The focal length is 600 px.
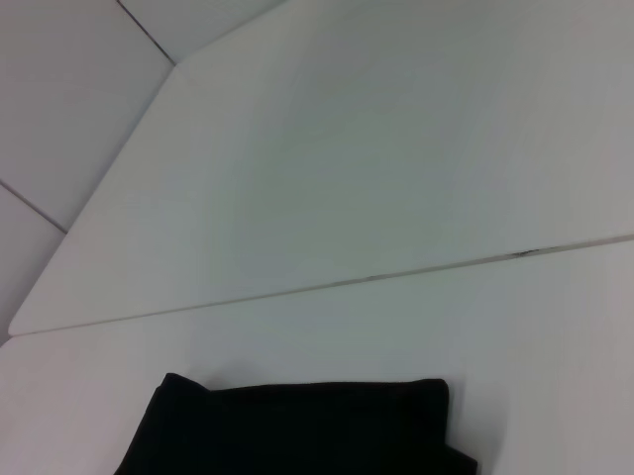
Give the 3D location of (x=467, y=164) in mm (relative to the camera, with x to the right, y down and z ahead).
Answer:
(110, -57, 458)

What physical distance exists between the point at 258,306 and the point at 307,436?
5.88 inches

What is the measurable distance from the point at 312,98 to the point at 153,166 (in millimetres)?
290

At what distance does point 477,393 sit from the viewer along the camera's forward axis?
1.083 feet

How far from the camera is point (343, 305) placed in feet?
1.443

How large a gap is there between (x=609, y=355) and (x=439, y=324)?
0.102 meters

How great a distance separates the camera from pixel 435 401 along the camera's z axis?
0.338 meters

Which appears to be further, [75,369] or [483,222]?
[75,369]

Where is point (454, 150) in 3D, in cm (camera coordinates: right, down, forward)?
(10.4, -7.0, 47.7)

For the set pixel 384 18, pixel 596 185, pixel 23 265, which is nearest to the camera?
pixel 596 185

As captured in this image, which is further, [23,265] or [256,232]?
[23,265]

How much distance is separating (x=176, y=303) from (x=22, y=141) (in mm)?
448

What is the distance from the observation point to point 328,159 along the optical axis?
0.583 m

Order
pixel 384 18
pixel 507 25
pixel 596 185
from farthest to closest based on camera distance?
pixel 384 18 → pixel 507 25 → pixel 596 185

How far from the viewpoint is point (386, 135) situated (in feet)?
1.803

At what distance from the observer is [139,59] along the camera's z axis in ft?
3.385

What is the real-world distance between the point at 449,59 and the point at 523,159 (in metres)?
0.183

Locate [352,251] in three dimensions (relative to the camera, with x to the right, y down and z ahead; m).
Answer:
(0.023, 0.010, 0.473)

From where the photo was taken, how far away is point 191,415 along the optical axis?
448 millimetres

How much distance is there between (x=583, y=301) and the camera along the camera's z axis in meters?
0.328

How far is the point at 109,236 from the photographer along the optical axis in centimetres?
78.8

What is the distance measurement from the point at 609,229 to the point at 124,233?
1.943ft
